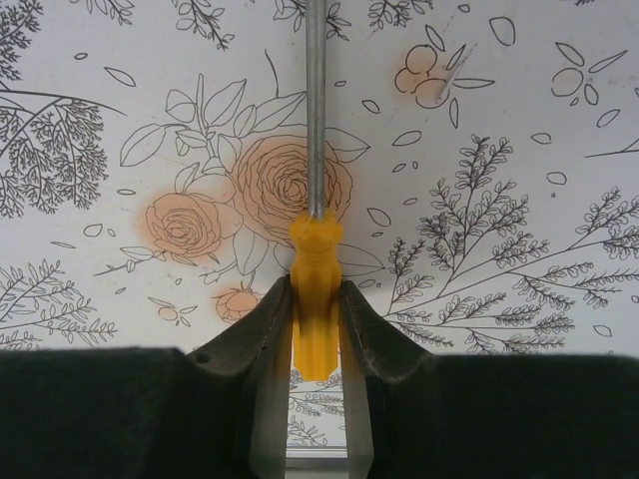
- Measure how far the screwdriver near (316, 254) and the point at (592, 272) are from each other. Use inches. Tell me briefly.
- Taking depth into account, the screwdriver near (316, 254) and the point at (592, 272) are 4 in apart.
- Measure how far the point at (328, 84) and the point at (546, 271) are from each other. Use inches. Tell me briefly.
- Taking depth into account, the point at (328, 84) and the point at (546, 271) are 4 in apart.
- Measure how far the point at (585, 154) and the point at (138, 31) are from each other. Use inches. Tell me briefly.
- Taking depth into account, the point at (585, 154) and the point at (138, 31) are 5 in apart.
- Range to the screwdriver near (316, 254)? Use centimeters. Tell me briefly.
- Relative to the camera, the screwdriver near (316, 254) sits at a depth of 13 cm.
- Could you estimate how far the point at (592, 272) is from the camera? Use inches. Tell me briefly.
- The distance between the lens and the point at (592, 272) is 6 in.
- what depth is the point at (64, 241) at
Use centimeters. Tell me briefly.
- In camera coordinates, the point at (64, 241) has a depth of 14 cm.
